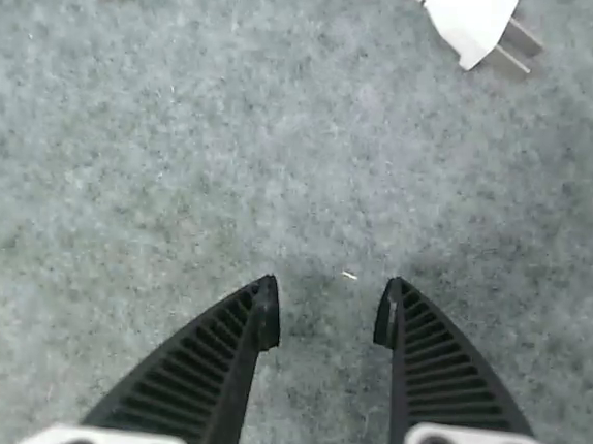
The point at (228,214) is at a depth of 0.147 m.
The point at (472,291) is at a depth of 0.143 m.
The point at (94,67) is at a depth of 0.152 m.
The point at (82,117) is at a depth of 0.151 m.
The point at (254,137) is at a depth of 0.148 m.
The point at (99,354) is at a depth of 0.145 m.
